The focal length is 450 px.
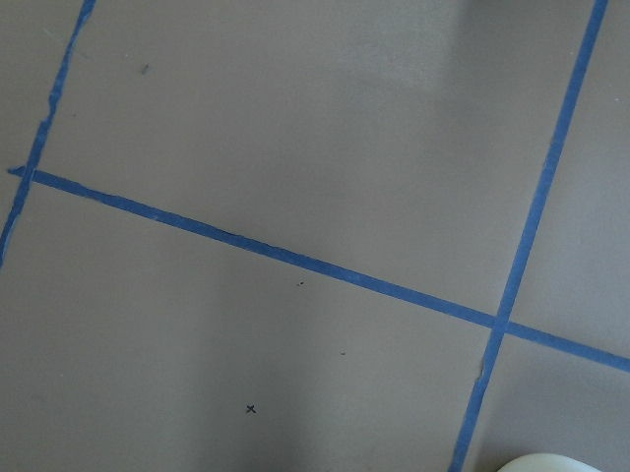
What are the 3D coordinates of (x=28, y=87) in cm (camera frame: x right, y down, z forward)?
(-24.1, -12.3, 37.9)

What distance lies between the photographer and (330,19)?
373mm

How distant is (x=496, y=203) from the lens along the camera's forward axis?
1.193 ft

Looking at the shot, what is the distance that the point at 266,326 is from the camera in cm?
36.6

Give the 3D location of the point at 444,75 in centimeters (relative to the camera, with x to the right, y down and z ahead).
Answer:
(10.4, -12.9, 36.9)

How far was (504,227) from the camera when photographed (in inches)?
14.29

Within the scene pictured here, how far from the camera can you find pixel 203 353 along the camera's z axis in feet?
1.202

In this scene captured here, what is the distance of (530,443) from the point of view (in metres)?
0.356

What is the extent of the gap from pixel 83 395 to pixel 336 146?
11.35 inches

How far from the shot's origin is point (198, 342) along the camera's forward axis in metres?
0.367

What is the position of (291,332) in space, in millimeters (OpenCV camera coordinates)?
(-20, 79, 365)

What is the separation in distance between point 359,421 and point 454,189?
0.200m

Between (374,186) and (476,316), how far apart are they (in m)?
0.131

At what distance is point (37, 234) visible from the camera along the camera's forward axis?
0.374 metres

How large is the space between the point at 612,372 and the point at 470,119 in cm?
22.9

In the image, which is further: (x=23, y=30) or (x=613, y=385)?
(x=23, y=30)

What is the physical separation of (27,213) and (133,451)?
213 millimetres

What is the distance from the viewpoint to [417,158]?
36.7 cm

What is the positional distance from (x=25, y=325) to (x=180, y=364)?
0.133m
